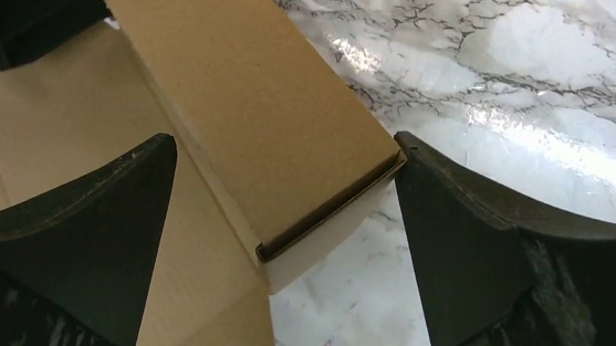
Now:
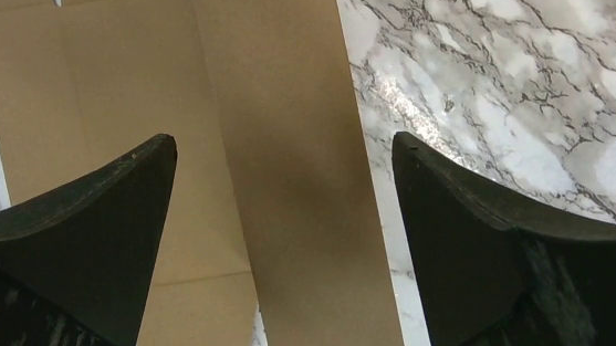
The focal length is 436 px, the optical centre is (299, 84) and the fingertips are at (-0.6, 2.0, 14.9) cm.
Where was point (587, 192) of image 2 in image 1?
[494, 77]
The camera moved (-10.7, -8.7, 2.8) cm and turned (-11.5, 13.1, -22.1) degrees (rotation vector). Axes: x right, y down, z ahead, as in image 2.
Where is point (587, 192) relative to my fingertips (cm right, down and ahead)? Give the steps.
Same point in image 1: (494, 77)
Lens distortion: small
With the camera's turn undone = (494, 77) rotated by (11.5, -13.1, 22.1) degrees = (392, 45)
Disparity in x = 392 - 587 = -195 px
Pixels from centre = 392 - 299 = 93 px
Depth = (focal length × move right - pixels from centre × move ahead) / disparity = (436 × (-10.7) - 93 × 2.8) / (-195) = (-4665.2 - 260.4) / (-195) = -4925.6 / (-195) = 25.3 cm
Right of the camera ≈ 17.0 cm
Down from the camera ≈ 6.4 cm
Offset = (right, down, depth) - fingertips = (17.0, 6.4, 25.3) - (-0.6, 2.0, 14.9) = (17.6, 4.4, 10.4) cm
Between the fingers? no
